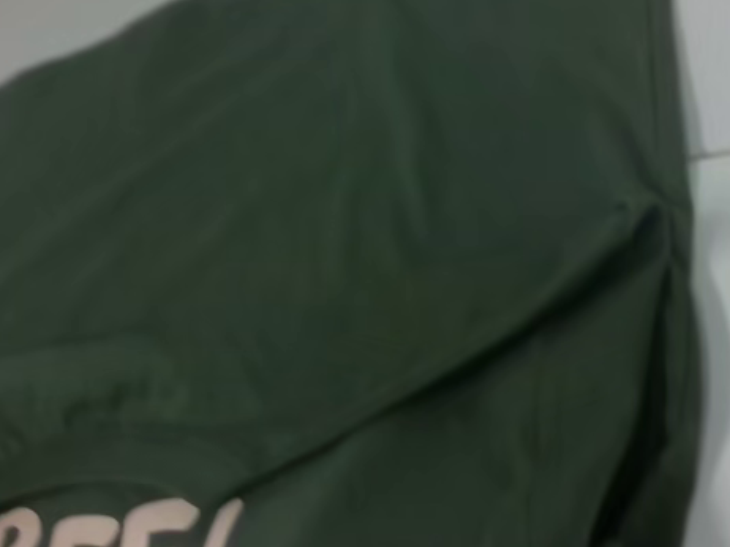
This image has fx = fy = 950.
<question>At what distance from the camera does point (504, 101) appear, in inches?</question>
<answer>17.2</answer>
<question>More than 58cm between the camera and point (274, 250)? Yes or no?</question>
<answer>no</answer>
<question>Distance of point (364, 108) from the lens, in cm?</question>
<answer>48.1</answer>
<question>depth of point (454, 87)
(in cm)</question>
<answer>45.8</answer>
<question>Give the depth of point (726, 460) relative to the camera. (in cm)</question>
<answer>29.6</answer>
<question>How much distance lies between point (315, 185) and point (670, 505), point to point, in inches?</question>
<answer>9.3</answer>
